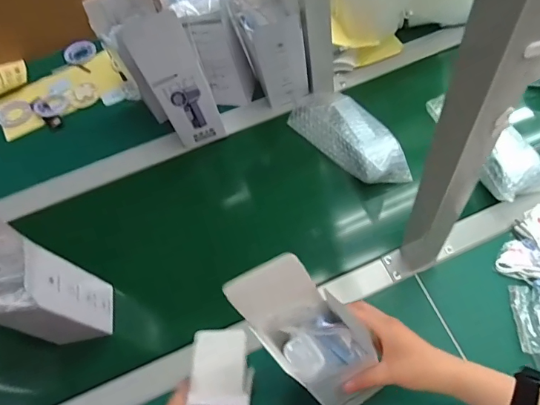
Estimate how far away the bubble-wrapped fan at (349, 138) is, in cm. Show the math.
Edge pixels: (303, 98), (408, 182)
True size ≈ 20.9 cm
Size in the image = sqrt((408 - 303)^2 + (182 - 98)^2) = 134 px
Focal length ≈ 430 px
Depth = focal length * true size / size in the image = 430 * 20.9 / 134 = 67.1 cm
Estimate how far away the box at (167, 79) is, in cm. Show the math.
Edge pixels: (143, 15), (207, 143)
True size ≈ 20.6 cm
Size in the image = sqrt((207 - 143)^2 + (143 - 15)^2) = 143 px
Depth = focal length * true size / size in the image = 430 * 20.6 / 143 = 61.9 cm
